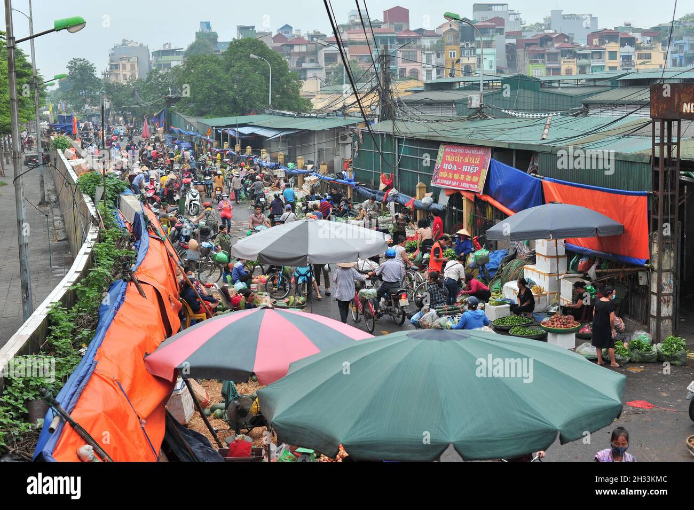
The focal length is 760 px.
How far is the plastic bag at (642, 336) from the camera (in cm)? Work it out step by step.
Edges: (631, 336), (652, 339)
True size ~ 35.9 cm
Apparent size = sqrt((652 - 631)**2 + (339 - 336)**2) = 21 px
Depth = focal length * true size / apparent size = 760 * 35.9 / 21 = 1299.2 cm
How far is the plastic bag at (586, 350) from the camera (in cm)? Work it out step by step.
Edges: (575, 351), (596, 351)
True size ~ 34.1 cm
Apparent size = 596 - 575 = 21 px
Depth = focal length * true size / apparent size = 760 * 34.1 / 21 = 1234.1 cm
